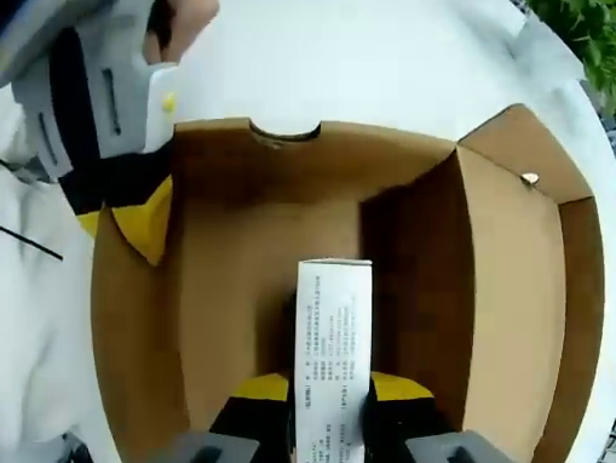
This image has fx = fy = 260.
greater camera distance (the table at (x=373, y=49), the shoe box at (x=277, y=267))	the table
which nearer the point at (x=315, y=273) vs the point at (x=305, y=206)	the point at (x=315, y=273)
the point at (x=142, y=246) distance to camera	3.9 inches
